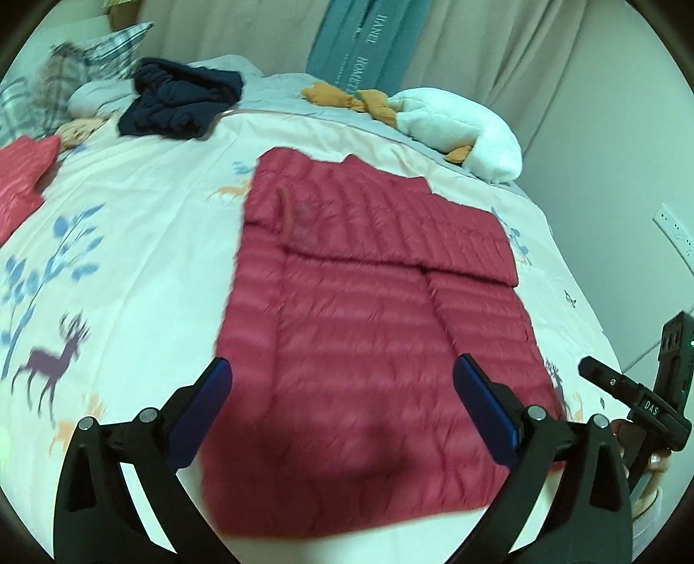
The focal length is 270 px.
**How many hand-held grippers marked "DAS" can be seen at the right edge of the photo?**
There is one gripper marked "DAS" at the right edge.

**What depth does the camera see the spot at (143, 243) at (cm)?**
Roughly 24.4 centimetres from the viewpoint.

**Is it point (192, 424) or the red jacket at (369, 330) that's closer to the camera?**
The nearer one is point (192, 424).

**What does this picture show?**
A folded red quilted garment lies on a bed with a printed white sheet, with black gripper jaws in the foreground and other soft items near the far end.

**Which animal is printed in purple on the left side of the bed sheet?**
A deer with antlers

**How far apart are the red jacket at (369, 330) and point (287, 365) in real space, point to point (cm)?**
roughly 7.8 centimetres

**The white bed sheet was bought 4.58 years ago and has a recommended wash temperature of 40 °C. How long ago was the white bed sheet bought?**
4.58 years ago

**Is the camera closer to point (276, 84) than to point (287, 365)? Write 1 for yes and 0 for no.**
0

